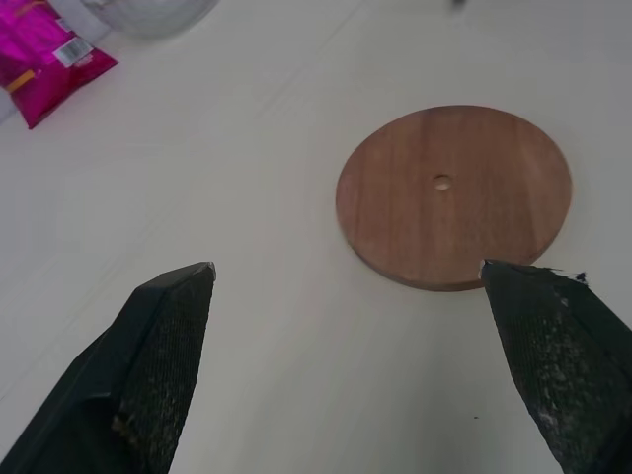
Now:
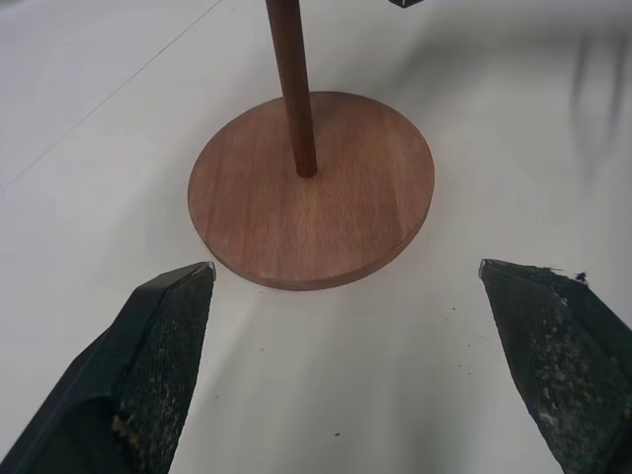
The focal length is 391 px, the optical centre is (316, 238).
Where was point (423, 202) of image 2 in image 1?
[559, 215]
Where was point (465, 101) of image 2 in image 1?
[606, 109]
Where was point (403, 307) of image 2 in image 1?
hidden
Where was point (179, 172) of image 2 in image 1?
[324, 182]
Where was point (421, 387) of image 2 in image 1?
hidden
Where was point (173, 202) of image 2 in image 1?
[322, 210]
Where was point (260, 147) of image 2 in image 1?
[397, 161]
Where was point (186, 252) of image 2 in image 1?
[336, 253]
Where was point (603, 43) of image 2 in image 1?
out of view
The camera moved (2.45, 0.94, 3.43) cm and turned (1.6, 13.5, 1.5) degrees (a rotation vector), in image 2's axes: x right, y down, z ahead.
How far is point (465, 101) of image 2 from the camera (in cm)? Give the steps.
Match in image 1: (606, 109)
Lens distortion: small
With the camera's turn undone = (606, 109) rotated by (-1.6, -13.5, -1.5) degrees = (478, 131)
Parallax in y = 131 - 101 = 30 px
Pixels from centre = 131 - 238 = -107 px
Depth = (focal length * move down - pixels from centre * move ahead) / parallax = (391 * 0.94 - (-107) * 3.43) / 30 = (367.54 - (-367.01)) / 30 = 734.55 / 30 = 24.5 cm
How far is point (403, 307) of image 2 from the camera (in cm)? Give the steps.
Match in image 1: hidden, so can't triangulate
Estimated depth ≈ 17.9 cm
